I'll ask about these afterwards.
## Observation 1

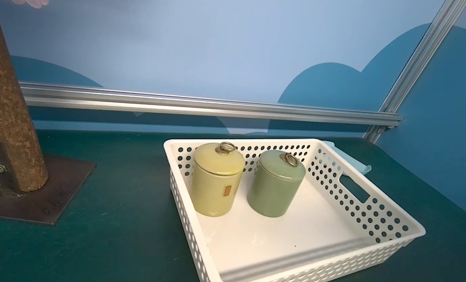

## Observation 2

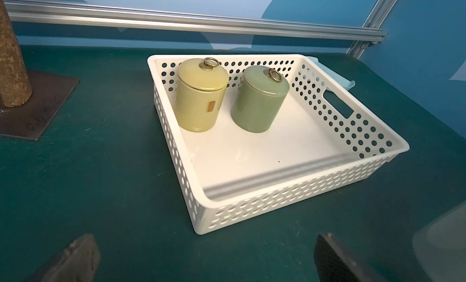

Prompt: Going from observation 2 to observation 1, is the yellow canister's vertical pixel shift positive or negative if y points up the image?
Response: negative

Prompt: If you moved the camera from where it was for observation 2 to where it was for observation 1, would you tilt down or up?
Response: up

